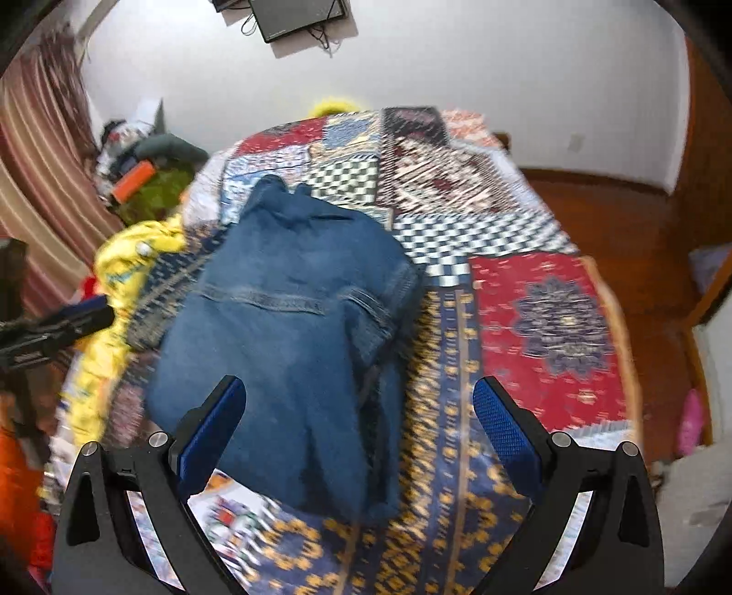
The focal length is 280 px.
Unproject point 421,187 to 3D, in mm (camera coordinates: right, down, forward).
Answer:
(105, -190, 424)

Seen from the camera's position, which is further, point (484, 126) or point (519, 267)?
point (484, 126)

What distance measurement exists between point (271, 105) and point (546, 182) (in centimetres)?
153.2

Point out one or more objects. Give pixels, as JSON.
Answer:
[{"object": "striped curtain", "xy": [40, 174]}]

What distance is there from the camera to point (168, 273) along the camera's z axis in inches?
18.44

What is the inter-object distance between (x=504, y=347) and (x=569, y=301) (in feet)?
0.30

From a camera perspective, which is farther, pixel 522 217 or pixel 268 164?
pixel 268 164

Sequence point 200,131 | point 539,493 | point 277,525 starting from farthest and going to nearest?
1. point 200,131
2. point 277,525
3. point 539,493

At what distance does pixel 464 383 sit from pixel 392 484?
0.330 feet

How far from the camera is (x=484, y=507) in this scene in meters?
0.15

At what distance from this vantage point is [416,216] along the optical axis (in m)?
0.39

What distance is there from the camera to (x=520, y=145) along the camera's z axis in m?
1.11

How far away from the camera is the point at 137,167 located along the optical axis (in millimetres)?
1023

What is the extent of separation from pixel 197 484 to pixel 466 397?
200mm

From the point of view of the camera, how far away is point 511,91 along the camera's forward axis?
88.4cm

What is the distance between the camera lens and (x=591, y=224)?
954mm

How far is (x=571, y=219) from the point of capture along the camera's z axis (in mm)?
1004

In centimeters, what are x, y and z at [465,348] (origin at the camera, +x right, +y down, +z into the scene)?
(9.4, 3.8, 23.2)
